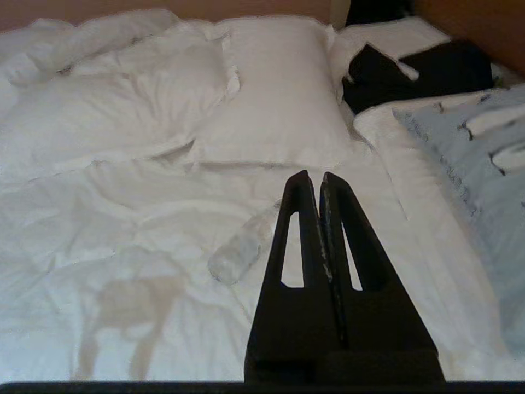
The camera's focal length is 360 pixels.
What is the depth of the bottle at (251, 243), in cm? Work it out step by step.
Actual size: about 6.0 cm
Opposite edges: (238, 230), (261, 252)
Apparent size = sqrt((261 - 238)^2 + (252 - 230)^2) = 32 px
Depth = focal length * actual size / apparent size = 360 * 6.0 / 32 = 67.5 cm
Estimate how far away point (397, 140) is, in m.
0.84
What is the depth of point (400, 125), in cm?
85.1
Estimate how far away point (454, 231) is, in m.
0.60
